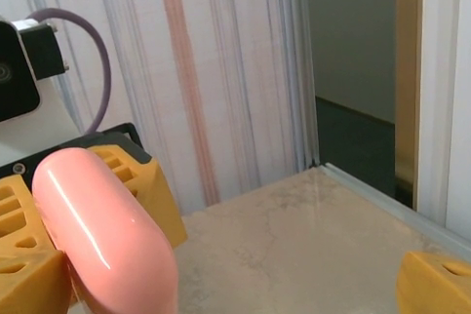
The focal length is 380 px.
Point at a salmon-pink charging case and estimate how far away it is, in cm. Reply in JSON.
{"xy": [121, 256], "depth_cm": 8.2}
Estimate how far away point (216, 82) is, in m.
0.78
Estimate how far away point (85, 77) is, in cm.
67.6
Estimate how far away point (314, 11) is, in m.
3.24
